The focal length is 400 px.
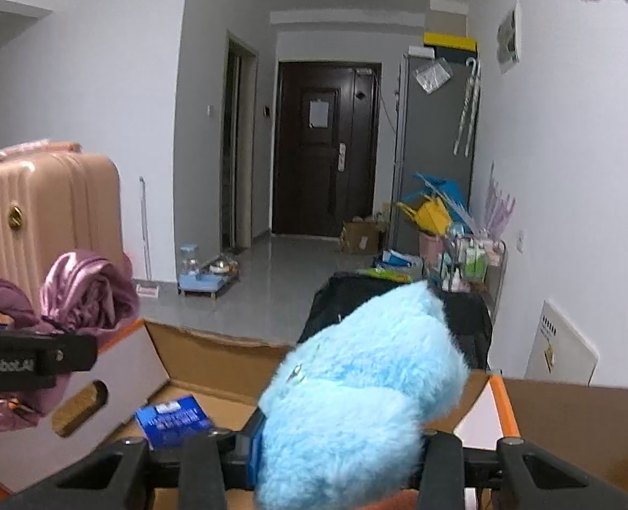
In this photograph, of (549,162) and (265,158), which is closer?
(549,162)

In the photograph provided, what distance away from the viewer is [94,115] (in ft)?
8.408

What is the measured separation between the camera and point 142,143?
8.428ft

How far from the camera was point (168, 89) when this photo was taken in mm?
2451

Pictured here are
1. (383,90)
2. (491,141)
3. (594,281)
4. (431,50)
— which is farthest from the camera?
(383,90)

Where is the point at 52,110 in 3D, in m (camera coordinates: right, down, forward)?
(-2.096, -1.270, 2.606)

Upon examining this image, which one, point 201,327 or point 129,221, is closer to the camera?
point 201,327

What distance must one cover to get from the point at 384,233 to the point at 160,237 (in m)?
2.303

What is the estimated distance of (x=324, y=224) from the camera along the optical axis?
482.9 centimetres

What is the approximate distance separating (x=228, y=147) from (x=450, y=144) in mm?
2003

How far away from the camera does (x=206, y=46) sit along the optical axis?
8.980 feet

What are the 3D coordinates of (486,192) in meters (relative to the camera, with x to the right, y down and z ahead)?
(1.018, -0.398, 2.216)

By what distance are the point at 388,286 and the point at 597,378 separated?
64.0 cm

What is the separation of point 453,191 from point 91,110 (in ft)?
8.642

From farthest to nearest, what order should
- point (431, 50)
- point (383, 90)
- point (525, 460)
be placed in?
point (383, 90) → point (431, 50) → point (525, 460)

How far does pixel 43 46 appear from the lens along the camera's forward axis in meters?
2.493

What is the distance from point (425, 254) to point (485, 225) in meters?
0.483

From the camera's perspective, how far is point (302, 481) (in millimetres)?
83

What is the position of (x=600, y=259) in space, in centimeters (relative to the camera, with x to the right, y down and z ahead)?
(77.1, -2.1, 88.4)

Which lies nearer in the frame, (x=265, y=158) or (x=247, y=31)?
(x=247, y=31)

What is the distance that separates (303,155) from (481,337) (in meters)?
3.986

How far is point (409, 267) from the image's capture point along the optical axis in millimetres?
2708

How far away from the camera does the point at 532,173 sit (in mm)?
1487
